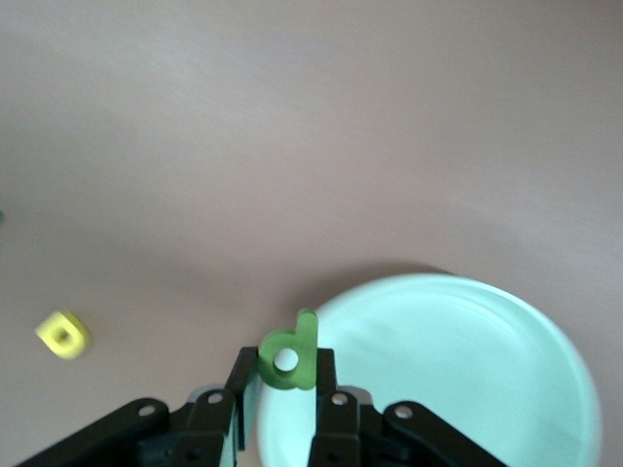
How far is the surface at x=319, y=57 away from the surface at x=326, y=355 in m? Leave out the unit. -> 0.173
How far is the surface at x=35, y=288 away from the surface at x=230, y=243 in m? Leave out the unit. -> 0.137
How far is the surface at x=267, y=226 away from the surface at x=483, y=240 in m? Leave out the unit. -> 0.137
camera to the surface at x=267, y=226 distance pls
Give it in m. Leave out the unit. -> 0.240
